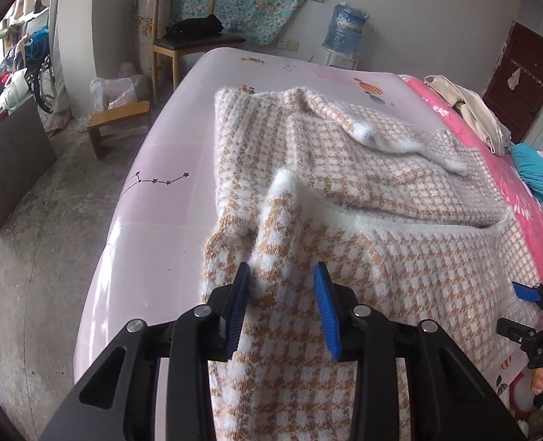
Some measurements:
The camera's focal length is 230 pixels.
The point at x=454, y=78 is at a depth of 1443 mm.
The wooden chair at x=194, y=43 appears at a camera distance of 845 mm.
The nearer to the camera, of the point at x=414, y=56 and the point at x=118, y=170, is the point at x=118, y=170.
The range from the camera to the point at x=351, y=48 is 1285 mm.
